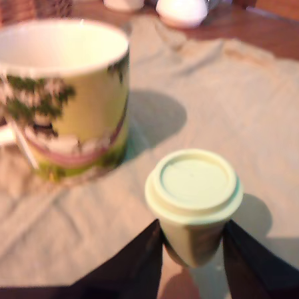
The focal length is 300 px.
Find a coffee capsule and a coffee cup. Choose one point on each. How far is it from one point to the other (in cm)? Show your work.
Coffee capsule: at (194, 199), depth ≈ 9.8 cm
Coffee cup: at (60, 99), depth ≈ 15.4 cm
Offset across the image ≈ 7.9 cm
Depth offset = 15.4 - 9.8 = 5.6 cm
Distance = √(offset across the image² + depth offset²) = √(7.9² + 5.6²) = 9.7 cm
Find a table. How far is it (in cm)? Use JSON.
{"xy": [296, 132], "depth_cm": 26.5}
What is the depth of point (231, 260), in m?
0.10
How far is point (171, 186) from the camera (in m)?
0.10
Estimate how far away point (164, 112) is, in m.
0.27
